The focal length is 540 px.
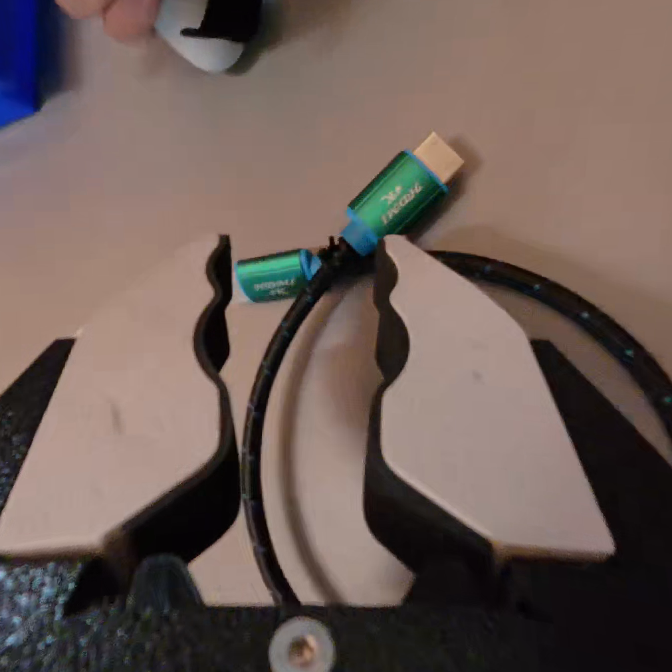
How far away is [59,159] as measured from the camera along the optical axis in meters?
0.242

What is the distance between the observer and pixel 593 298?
0.156 metres

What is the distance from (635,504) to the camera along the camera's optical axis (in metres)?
0.071

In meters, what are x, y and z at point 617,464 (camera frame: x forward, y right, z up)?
(0.076, 0.037, -0.016)

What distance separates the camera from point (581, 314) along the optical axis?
0.495ft

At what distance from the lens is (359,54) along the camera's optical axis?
0.186 metres

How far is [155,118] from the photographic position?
0.726ft

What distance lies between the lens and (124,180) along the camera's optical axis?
226 mm

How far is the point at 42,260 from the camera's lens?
0.796 feet

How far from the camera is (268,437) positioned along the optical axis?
0.636 feet
